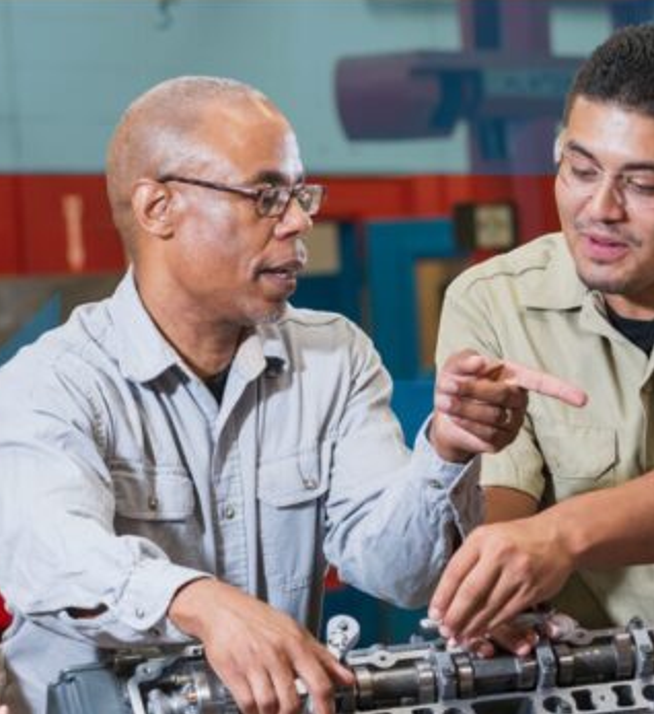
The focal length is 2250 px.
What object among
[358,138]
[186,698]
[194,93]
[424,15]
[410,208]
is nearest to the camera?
[186,698]

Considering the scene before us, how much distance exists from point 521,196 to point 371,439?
3998mm

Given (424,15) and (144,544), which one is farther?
(424,15)

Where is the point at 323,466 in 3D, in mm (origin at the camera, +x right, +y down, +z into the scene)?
(-3, 111, 2285)

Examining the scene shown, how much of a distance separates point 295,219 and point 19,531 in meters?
0.40

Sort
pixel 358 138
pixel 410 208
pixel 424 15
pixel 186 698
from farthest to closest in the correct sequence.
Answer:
pixel 424 15 > pixel 410 208 > pixel 358 138 > pixel 186 698

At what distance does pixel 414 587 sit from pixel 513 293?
399 millimetres

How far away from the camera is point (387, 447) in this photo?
2.28 metres

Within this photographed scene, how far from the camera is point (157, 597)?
197cm

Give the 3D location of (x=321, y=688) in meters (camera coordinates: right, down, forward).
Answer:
(0.00, 0.27, 1.85)

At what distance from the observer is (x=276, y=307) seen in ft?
7.28

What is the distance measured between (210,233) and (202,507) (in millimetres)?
273

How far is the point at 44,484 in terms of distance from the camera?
2109 millimetres

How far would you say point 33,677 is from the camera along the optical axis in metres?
2.24

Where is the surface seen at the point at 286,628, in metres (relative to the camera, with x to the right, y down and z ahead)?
(-0.03, 0.23, 1.88)

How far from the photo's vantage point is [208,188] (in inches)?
86.5

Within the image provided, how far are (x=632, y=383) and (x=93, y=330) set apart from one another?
0.58 meters

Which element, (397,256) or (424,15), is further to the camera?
(424,15)

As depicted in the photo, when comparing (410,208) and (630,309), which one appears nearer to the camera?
(630,309)

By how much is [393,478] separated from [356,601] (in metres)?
2.13

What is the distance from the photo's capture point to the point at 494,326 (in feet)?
8.12

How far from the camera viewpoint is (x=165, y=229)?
2.22 meters

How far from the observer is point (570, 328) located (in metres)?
2.43
